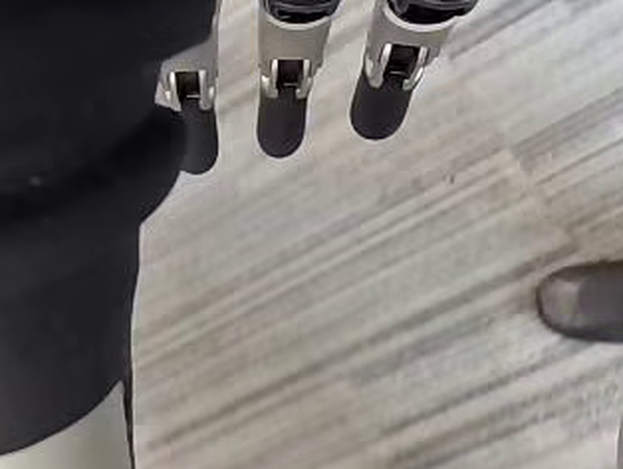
Tell me the distance from the camera to pixel column 268, row 299. Answer in m. Round it. roughly 0.57 meters
So how far away from us is pixel column 304, row 285 in this picture? Answer in m. Round it. roughly 0.57 meters
Compare pixel column 300, row 370 with pixel column 112, row 342: which one is closer to the camera? pixel column 112, row 342
How far does pixel column 300, row 370 sit from pixel column 112, row 342? Answer in m. Round it. roughly 0.51 meters
Distance from pixel column 268, row 299 to pixel column 304, row 285? Answer in m. Round it. roughly 0.04 meters
Judging from the image, how far is pixel column 272, row 225 from pixel column 532, row 4? Answer in m. Round it. roughly 0.30 meters
How far is pixel column 272, row 225 from where the picture was taken? Answer in m. Round it. roughly 0.57 meters
From this vantage point, how far off is pixel column 163, row 342? Answer in m. Round it. roughly 0.58 meters
